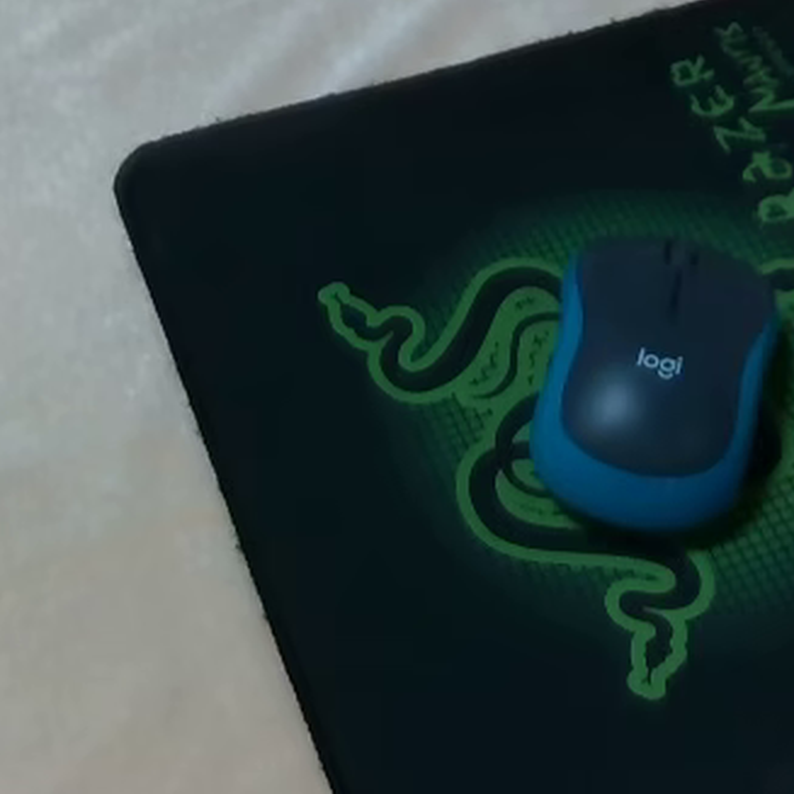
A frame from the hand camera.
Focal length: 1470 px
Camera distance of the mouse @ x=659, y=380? About 36.8 cm.
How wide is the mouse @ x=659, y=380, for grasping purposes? Just about 5.2 cm.
